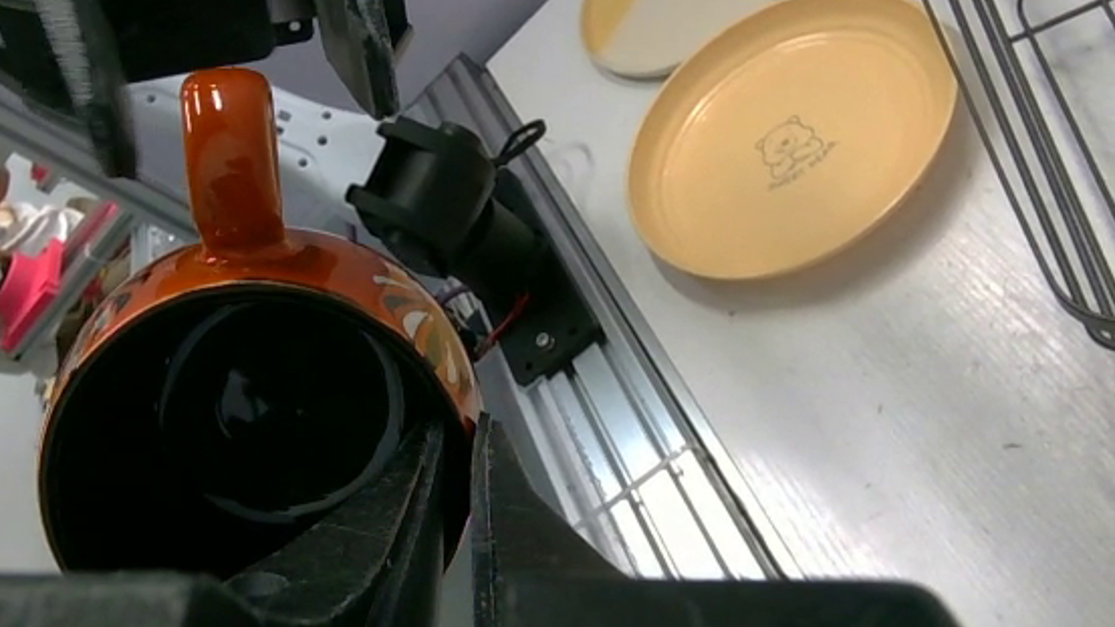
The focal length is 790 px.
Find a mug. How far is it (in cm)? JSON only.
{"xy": [253, 375], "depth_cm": 16.6}
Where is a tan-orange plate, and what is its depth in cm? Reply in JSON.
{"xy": [807, 117], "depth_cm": 48.0}
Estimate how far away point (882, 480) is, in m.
0.375
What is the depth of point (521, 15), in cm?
77.3
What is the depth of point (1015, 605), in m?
0.322
